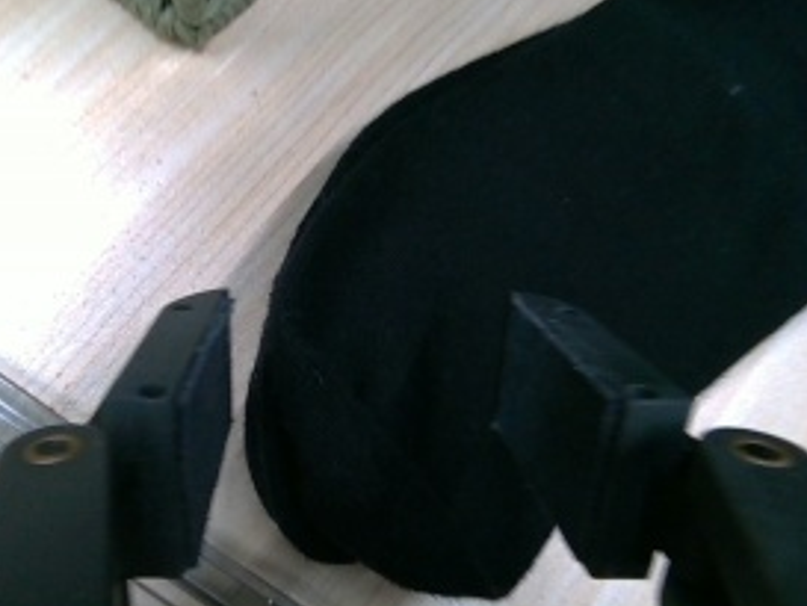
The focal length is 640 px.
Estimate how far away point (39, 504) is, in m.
0.062
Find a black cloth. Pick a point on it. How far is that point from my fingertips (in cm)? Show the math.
Where the fingertips would meet: pixel (382, 354), depth ≈ 11.2 cm
Black cloth: pixel (678, 161), depth ≈ 14.4 cm
Forward = object depth − fingertip depth = 14.4 − 11.2 = 3.2 cm
Right of the fingertips ≈ 7.0 cm
Down from the fingertips ≈ -4.3 cm
Straight-line distance = √(forward² + right² + down²) = √(3.2² + 7.0² + (-4.3)²) = 8.8 cm
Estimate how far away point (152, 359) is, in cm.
8.3
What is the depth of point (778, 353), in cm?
14.2
